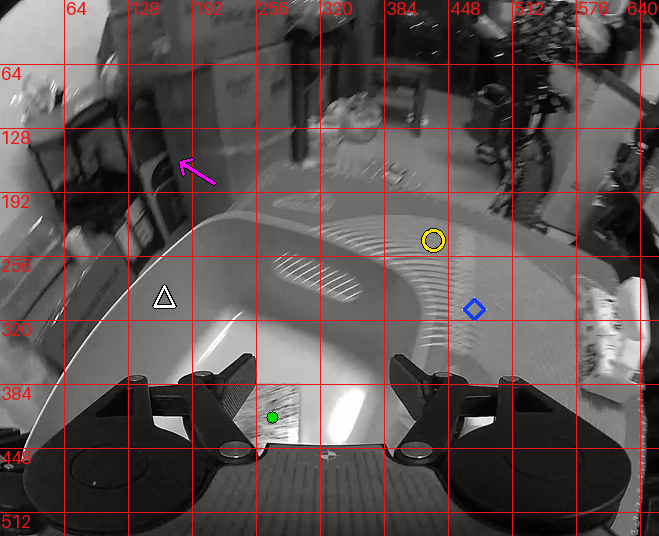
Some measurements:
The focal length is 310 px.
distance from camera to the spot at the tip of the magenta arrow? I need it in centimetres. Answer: 82.9
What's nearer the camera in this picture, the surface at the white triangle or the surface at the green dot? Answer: surface at the green dot
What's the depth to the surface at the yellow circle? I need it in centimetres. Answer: 41.0
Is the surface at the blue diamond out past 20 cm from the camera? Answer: yes
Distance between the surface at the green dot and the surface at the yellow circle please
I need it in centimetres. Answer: 32.2
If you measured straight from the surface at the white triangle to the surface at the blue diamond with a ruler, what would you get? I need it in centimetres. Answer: 32.8
